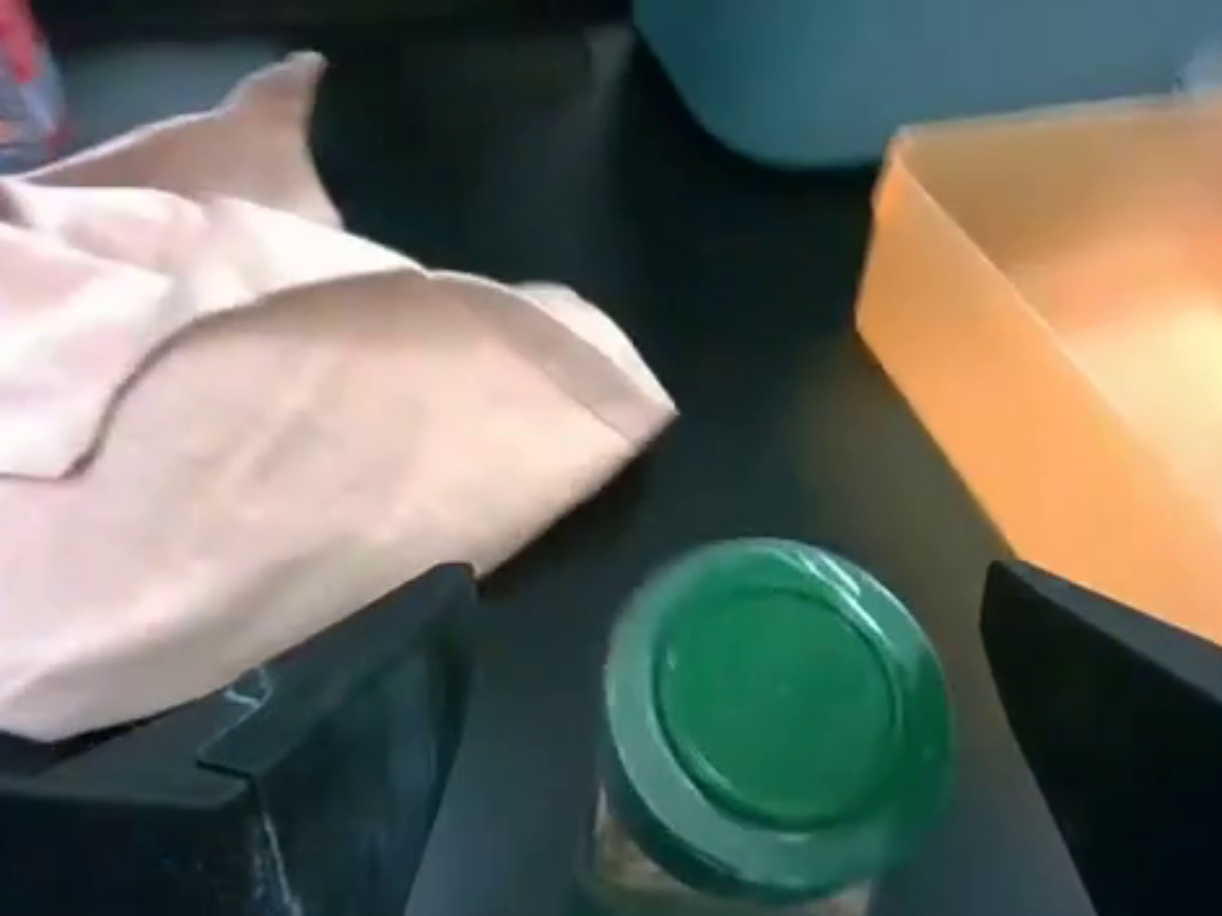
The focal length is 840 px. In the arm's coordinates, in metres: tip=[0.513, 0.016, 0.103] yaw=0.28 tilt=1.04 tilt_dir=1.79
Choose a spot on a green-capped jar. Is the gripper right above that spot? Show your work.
Green-capped jar: pixel (777, 714)
Going straight down, the gripper lands at: (749, 606)
Offset right in the picture: about 0.003 m
Offset up in the picture: about -0.014 m
Picture right, in the arm's axes = (cos(yaw), sin(yaw)) = (cos(0.28), sin(0.28)) = (0.961, 0.276)
Picture up, in the arm's axes = (-sin(yaw), cos(yaw)) = (-0.276, 0.961)
Move = offset right * picture right + offset up * picture up = 0.003 * (0.961, 0.276) + (-0.014) * (-0.276, 0.961) = (0.007, -0.013) m
New position = tip + move = (0.513, 0.016) + (0.007, -0.013) = (0.520, 0.003) m
Length of the move = sqrt(0.007^2 + (-0.013)^2) = 0.015 m
Lined up (within 0.02 m)? 0.015 < 0.02, so yes
